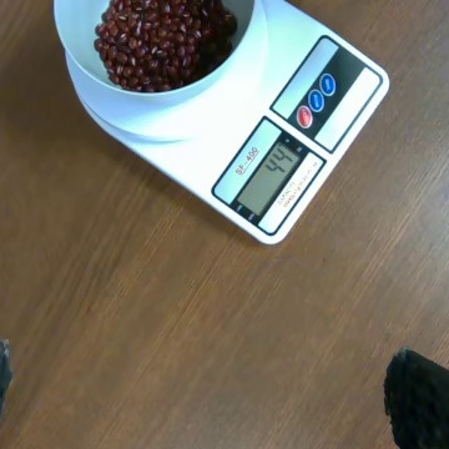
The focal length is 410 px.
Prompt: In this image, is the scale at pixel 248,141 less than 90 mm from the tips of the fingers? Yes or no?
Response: No.

